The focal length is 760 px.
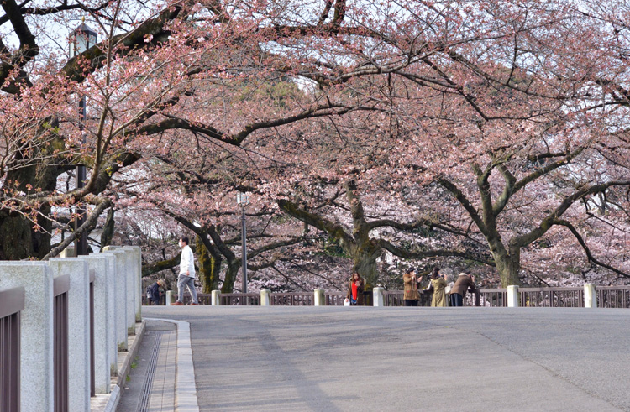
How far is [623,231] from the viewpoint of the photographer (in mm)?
30688

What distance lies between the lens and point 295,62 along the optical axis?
13312 millimetres

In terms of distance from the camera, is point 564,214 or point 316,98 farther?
point 564,214

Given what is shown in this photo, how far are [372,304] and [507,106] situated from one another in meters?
10.9

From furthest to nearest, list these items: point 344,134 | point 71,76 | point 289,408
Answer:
point 344,134 → point 71,76 → point 289,408

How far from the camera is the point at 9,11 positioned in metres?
13.0

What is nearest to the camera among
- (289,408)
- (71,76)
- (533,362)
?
(289,408)

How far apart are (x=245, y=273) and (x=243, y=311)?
11512mm

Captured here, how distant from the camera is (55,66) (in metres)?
14.9

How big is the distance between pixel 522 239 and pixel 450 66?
12847mm

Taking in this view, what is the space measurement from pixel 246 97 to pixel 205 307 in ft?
23.4

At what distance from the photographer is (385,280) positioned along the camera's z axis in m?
36.1

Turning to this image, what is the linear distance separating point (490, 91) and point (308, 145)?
23.2 feet

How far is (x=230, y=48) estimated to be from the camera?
13461mm

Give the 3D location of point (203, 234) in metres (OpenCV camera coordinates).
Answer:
(-4.33, 1.11, 29.67)

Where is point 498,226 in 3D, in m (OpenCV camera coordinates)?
(8.19, 0.94, 34.06)

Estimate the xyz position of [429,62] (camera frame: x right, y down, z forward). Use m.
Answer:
(1.86, -2.33, 12.37)

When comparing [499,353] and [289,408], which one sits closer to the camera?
[289,408]

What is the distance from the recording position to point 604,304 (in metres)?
23.2

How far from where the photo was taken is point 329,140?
963 inches

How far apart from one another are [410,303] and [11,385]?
20892 millimetres

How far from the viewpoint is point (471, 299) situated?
2844cm

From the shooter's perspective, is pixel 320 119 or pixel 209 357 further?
pixel 320 119
